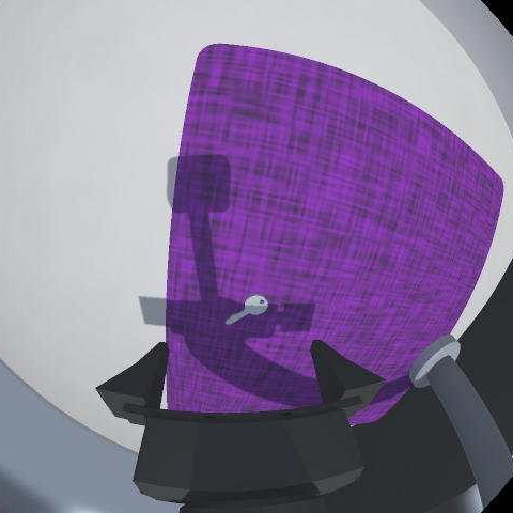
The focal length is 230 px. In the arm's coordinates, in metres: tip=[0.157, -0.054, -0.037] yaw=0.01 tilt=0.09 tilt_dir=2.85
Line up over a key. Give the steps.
Key: at (250, 307)
Where the gripper would land: (242, 303)
Gap right in the image: about 0.006 m
Gap up in the image: about -0.001 m
Image right, in the arm's axes = (cos(yaw), sin(yaw)) = (cos(0.01), sin(0.01)) = (1.000, 0.010)
Image up, in the arm's axes = (-sin(yaw), cos(yaw)) = (-0.010, 1.000)
Move = gap right * image right + gap up * image up = 0.006 * (1.000, 0.010) + (-0.001) * (-0.010, 1.000) = (0.006, -0.001) m
Target = tip + move = (0.157, -0.054) + (0.006, -0.001) = (0.163, -0.055) m
Length of the move = sqrt(0.006^2 + (-0.001)^2) = 0.006 m
Lined up to begin with (within 0.02 m)? 0.006 < 0.02, so yes
